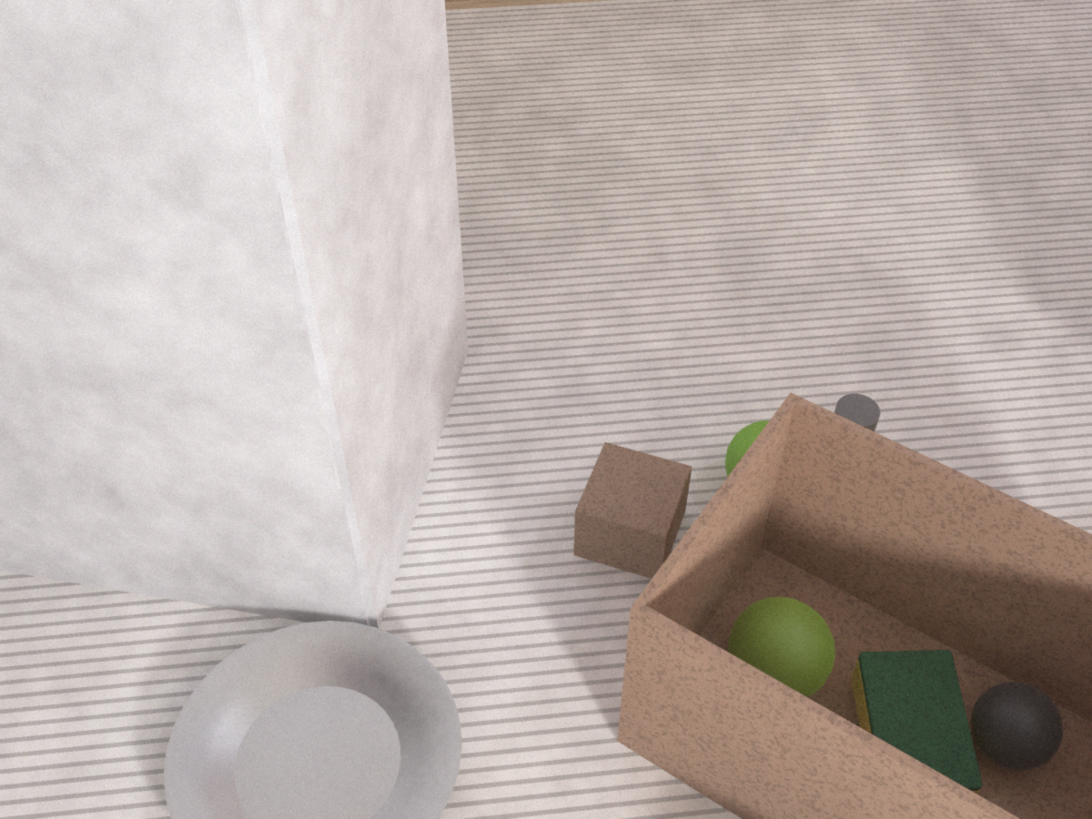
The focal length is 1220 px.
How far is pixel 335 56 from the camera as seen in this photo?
2.007ft

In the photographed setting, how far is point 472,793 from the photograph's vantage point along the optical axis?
802 mm

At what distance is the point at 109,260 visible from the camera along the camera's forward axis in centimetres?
63.3

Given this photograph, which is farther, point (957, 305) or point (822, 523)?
point (957, 305)

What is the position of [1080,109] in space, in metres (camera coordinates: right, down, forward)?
(0.569, -0.319, 1.297)

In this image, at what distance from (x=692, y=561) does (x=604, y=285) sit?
42.5 cm

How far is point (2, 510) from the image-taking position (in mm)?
848

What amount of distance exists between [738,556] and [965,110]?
676 mm

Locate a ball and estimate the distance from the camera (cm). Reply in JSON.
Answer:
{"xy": [1016, 726], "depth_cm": 77.4}

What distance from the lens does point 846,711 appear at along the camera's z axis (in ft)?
2.747

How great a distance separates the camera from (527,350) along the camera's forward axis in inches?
41.91

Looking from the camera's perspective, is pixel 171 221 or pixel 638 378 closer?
pixel 171 221

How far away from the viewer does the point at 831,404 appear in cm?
102.4

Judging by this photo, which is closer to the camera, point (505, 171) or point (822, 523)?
point (822, 523)

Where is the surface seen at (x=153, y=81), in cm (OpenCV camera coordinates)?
(-17.4, -14.5, 54.0)

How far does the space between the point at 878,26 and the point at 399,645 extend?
951 mm

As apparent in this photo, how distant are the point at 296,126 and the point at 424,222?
0.273 m

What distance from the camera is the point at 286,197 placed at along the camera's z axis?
1.907ft
